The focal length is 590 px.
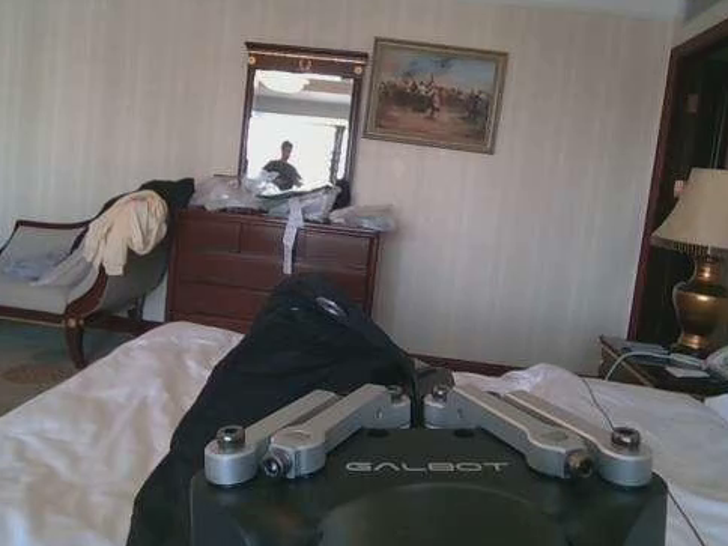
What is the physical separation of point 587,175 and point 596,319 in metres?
0.906

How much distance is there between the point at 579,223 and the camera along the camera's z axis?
11.815 feet

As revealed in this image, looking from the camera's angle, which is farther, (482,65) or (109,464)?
(482,65)

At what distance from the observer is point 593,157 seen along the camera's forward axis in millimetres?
3537

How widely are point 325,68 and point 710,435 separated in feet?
9.666

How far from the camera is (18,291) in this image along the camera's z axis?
3170 millimetres

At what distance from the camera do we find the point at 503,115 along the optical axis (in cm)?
355.1

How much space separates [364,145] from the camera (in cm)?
365.1

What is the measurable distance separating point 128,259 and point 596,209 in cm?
272.7

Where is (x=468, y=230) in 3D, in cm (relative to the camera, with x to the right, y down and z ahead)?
(65.6, -26.5, 367.0)

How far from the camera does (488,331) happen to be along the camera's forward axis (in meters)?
3.748

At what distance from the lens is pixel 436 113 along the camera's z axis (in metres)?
3.571

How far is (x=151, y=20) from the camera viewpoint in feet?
12.012

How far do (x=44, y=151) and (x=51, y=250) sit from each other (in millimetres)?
683

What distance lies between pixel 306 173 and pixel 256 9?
107.1cm

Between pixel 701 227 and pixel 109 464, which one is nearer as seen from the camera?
pixel 109 464

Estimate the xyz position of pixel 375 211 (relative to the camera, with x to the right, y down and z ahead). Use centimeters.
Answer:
(6.6, -35.2, 333.6)

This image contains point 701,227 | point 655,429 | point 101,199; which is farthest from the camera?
point 101,199

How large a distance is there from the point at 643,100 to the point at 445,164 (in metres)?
1.249

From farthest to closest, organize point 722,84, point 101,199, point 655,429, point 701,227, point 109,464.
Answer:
point 101,199 > point 722,84 > point 701,227 > point 655,429 > point 109,464

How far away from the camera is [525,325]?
3722mm

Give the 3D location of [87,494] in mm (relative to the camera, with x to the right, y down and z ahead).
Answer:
(-413, 331, 905)

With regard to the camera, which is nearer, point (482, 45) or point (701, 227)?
point (701, 227)
